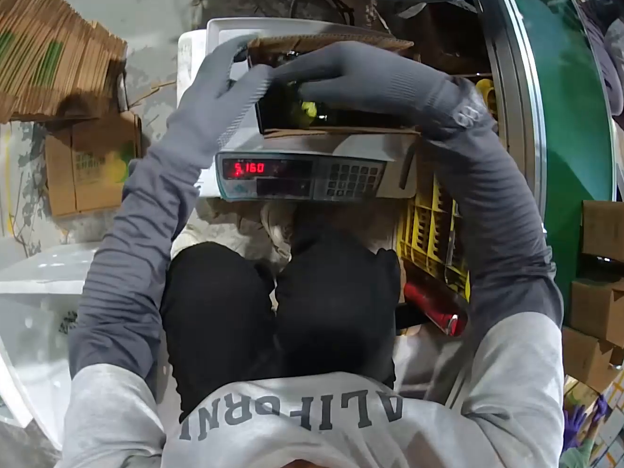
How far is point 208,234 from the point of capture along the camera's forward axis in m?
0.636

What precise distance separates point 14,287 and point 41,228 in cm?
38.2

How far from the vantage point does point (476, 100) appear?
0.196 m

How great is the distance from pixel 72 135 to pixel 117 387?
63.5 cm

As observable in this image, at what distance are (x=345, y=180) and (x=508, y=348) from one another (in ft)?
1.267

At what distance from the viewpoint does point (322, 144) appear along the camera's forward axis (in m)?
0.435

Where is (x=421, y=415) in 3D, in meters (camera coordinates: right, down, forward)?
(0.099, 0.142, 0.193)

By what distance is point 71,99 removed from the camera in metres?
0.377

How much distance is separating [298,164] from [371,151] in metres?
0.125

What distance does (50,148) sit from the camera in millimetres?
481

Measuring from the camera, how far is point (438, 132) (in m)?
0.222

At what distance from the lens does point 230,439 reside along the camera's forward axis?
0.181 m

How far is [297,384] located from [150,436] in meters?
0.144

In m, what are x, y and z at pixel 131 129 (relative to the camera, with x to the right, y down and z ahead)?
(-0.390, -0.246, 0.530)

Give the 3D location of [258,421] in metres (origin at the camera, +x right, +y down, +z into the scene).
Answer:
(-0.036, 0.151, 0.196)

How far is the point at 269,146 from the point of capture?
426 mm

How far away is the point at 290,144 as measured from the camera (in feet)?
1.416
